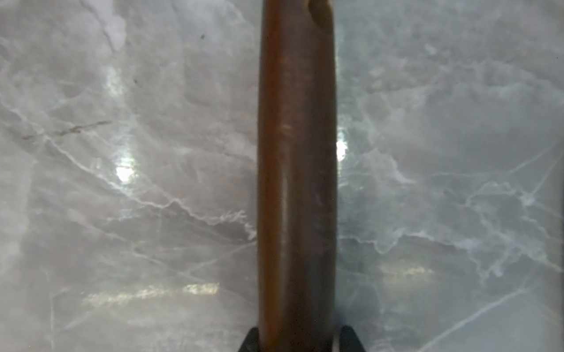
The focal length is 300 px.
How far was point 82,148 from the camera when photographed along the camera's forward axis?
97mm

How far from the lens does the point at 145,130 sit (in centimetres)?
9.5

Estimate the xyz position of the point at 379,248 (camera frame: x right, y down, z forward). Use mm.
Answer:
(31, 22, 93)

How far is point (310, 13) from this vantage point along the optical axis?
0.072 meters

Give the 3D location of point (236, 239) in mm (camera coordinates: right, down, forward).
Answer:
(-14, 19, 96)

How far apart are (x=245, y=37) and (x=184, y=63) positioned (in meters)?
0.020

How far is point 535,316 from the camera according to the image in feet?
0.303

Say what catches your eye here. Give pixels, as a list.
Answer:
- brown wooden handle [295, 144]

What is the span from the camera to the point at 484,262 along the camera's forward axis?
92mm

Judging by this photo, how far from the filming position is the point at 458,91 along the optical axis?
0.087 m

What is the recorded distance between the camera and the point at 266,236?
2.98 inches

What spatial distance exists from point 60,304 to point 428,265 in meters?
0.120

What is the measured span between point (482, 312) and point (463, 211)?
0.033 metres

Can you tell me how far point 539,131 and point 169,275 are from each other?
12.4cm

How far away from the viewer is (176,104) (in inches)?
3.67
